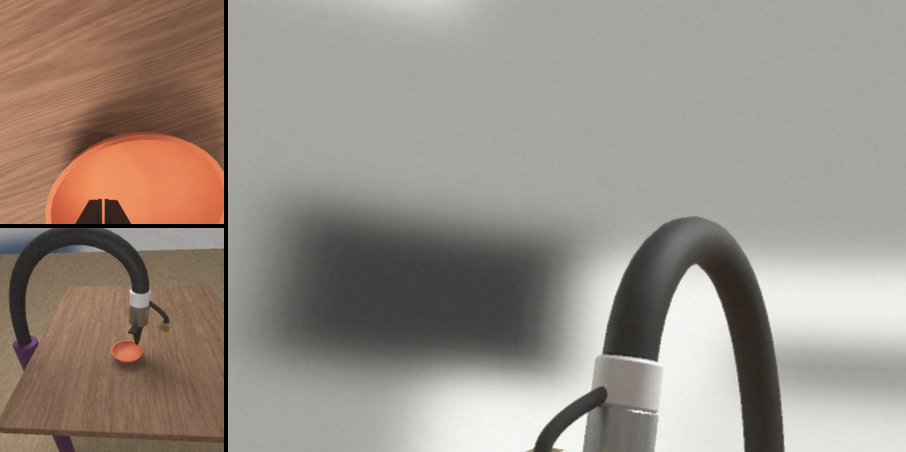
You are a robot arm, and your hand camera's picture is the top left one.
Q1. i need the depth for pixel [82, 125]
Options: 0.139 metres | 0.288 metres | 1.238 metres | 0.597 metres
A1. 0.139 metres

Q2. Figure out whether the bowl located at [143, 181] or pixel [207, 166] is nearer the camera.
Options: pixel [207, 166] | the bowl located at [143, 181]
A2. pixel [207, 166]

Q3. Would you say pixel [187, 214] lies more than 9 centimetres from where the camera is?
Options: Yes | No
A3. Yes

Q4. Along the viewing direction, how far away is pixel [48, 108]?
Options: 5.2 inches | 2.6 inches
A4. 5.2 inches

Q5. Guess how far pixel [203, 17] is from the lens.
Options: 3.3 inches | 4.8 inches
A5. 4.8 inches

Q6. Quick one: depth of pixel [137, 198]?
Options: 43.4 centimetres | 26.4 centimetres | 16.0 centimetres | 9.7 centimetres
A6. 16.0 centimetres

